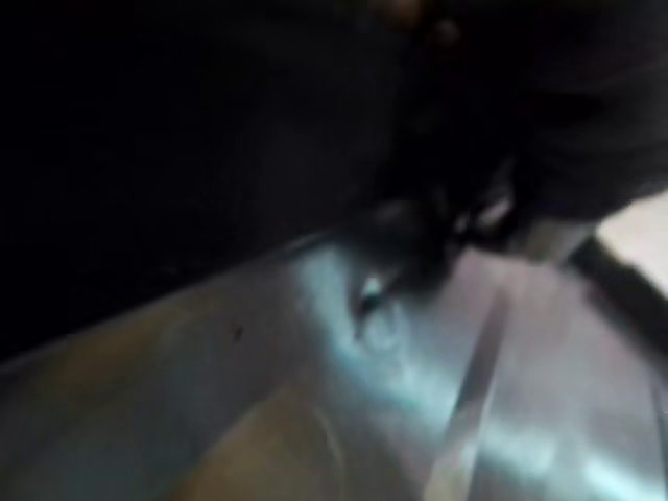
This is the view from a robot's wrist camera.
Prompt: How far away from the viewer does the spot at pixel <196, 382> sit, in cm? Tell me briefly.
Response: 5.5 centimeters, roughly.

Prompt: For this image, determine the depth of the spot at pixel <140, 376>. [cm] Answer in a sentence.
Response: I'd say 5.1 centimeters.

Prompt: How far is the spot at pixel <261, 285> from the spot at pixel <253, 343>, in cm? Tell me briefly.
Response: Looks like 1.5 centimeters.

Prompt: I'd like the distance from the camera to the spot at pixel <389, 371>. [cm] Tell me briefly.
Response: About 7.4 centimeters from the camera.

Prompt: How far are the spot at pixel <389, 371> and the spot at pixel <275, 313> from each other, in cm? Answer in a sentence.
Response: They're about 3.0 centimeters apart.

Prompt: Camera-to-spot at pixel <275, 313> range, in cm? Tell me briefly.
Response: Looks like 7.0 centimeters.

